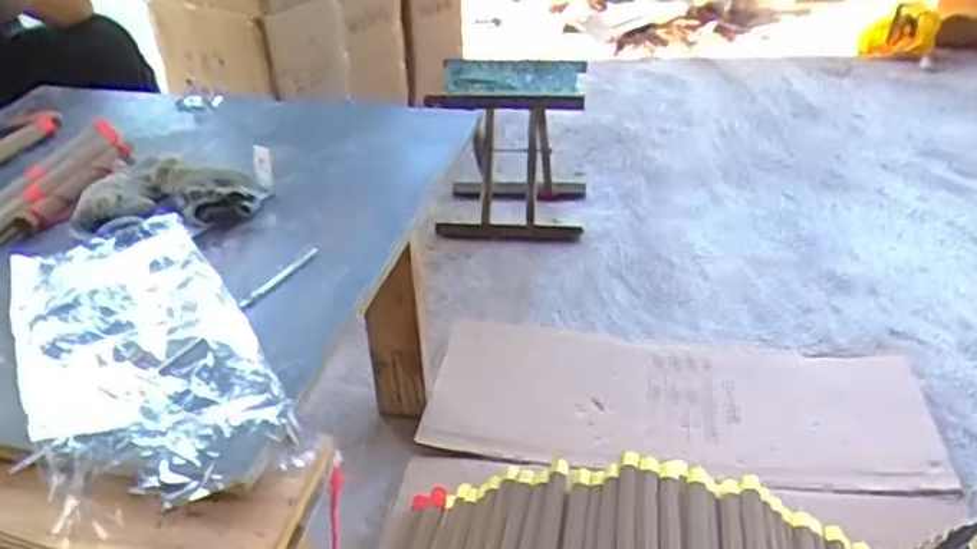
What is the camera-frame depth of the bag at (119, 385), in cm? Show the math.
Edges: (117, 231), (192, 501)
Physical span across the view ~ 23.5 cm
Span in the image = sqrt((192 - 117)**2 + (501 - 231)**2) = 280 px
Focal length ~ 830 px
Distance from the camera = focal length * physical span / span in the image = 830 * 23.5 / 280 = 69.7 cm
